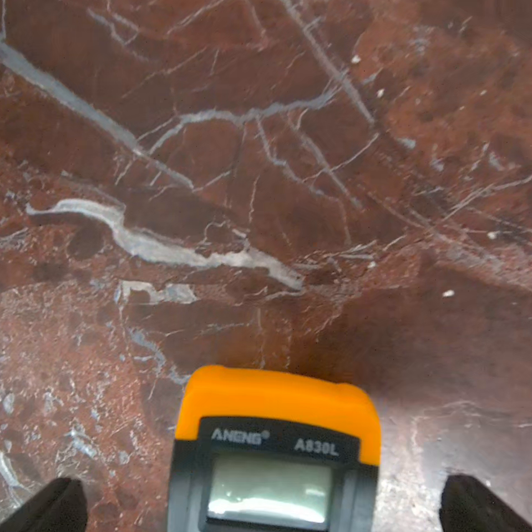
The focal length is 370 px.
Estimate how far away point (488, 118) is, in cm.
13.9
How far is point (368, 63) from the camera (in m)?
0.14
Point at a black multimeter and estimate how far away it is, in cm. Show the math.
Pixel: (277, 451)
Edges: (169, 491), (373, 510)
Apparent size = sqrt((373 - 169)^2 + (510 - 491)^2) = 205 px
Physical size ≈ 6.6 cm
Distance from the camera = focal length * physical size / apparent size = 370 * 6.6 / 205 = 11.9 cm
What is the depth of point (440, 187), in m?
0.14
